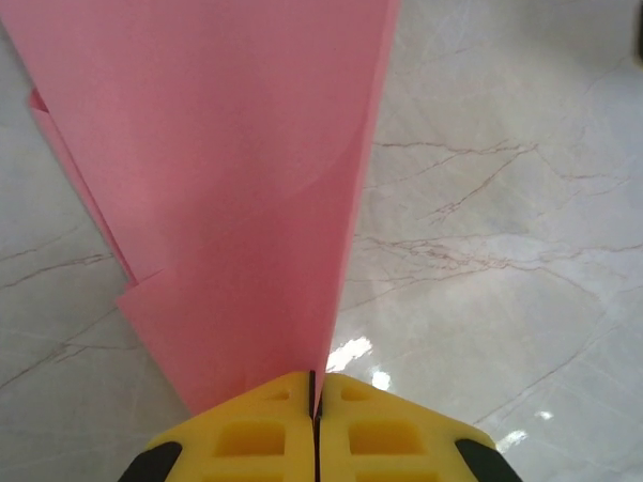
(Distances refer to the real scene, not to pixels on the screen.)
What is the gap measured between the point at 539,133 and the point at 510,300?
53 millimetres

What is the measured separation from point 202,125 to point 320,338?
2.16 inches

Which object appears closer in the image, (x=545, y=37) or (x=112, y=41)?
(x=112, y=41)

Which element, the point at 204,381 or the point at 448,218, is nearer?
the point at 204,381

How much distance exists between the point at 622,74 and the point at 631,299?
0.080m

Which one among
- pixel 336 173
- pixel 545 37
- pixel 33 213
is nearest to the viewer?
pixel 33 213

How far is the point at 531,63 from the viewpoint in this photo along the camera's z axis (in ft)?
0.421

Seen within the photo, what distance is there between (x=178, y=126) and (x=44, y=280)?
1.53 inches

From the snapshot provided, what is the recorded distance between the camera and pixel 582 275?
140 mm

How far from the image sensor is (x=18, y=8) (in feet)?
0.238

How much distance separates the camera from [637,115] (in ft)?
0.494

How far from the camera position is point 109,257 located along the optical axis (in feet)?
0.266

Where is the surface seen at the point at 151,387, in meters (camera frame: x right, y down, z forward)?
(-0.035, 0.030, 0.085)

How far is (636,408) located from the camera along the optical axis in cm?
15.3

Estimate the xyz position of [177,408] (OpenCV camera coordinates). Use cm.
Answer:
(-3.0, 3.5, 8.7)

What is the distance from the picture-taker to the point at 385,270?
0.108 m

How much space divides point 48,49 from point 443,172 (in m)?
0.094

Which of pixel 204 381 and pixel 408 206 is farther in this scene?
pixel 408 206

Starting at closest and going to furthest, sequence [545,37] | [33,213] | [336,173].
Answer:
1. [33,213]
2. [336,173]
3. [545,37]

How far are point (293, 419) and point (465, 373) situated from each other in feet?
0.224

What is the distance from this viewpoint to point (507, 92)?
0.409ft

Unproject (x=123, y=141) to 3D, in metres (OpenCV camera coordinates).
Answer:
(-0.039, -0.019, 0.081)

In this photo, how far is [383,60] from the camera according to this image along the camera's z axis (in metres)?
0.106
